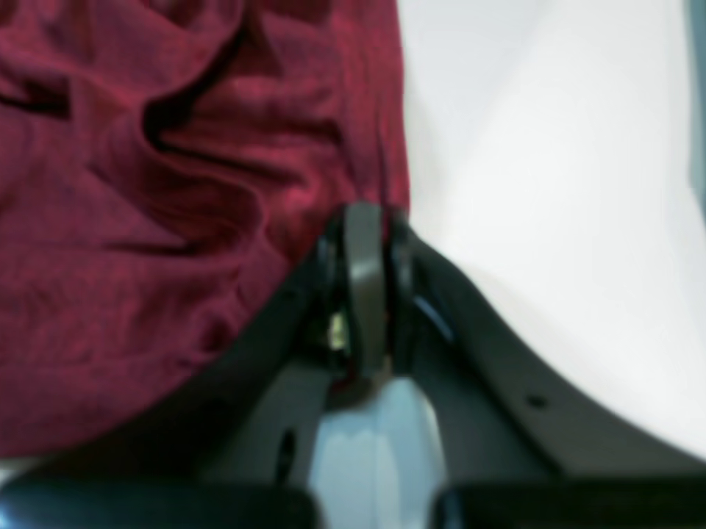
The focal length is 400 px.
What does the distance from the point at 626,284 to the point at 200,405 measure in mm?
120

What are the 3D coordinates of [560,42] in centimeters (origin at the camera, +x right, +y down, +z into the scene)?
(7.3, -7.8, 13.6)

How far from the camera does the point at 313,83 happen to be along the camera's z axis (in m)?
0.133

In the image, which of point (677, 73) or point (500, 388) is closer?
point (500, 388)

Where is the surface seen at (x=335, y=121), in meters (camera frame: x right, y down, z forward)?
(-0.005, -0.045, 0.129)

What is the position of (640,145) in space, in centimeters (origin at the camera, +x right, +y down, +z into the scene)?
(9.3, -3.9, 12.3)

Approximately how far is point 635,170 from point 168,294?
152 mm

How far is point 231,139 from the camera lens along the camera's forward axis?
13.6 cm

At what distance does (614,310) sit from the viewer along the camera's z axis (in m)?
0.115

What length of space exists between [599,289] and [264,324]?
10.0cm

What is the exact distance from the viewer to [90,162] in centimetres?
13.8

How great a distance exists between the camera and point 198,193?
5.18 inches

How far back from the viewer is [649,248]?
11.7 centimetres

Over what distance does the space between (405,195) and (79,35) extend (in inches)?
5.21

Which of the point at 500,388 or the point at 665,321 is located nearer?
the point at 500,388

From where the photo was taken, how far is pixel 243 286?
0.400ft

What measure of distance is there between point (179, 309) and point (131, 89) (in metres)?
0.079

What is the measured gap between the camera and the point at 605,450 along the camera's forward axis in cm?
4.8

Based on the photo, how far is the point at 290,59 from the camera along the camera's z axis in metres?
0.137

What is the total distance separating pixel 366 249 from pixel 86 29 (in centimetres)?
14.0
